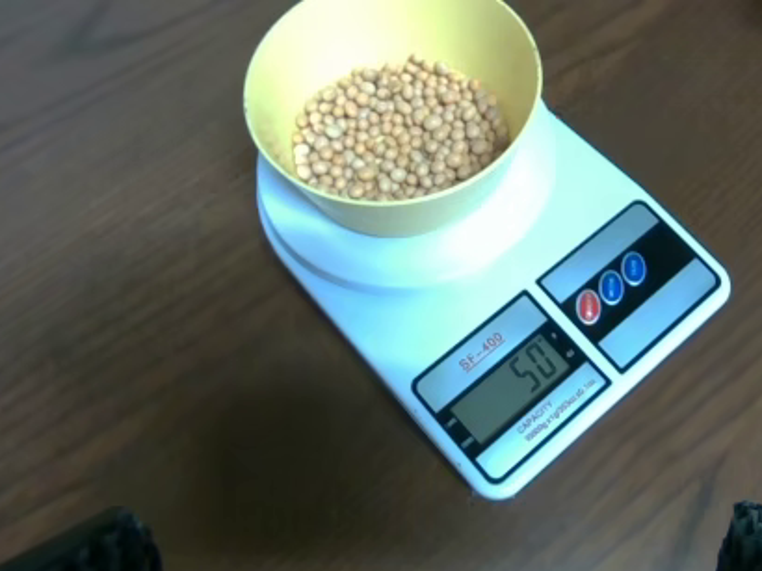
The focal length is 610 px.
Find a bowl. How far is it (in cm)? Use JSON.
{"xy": [335, 36], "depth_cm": 27.2}
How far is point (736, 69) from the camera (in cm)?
34.1
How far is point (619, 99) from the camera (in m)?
0.34
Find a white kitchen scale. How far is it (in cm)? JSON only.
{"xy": [513, 313], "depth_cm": 26.5}
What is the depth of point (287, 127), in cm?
26.1
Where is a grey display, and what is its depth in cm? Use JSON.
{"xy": [534, 369], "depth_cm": 25.8}
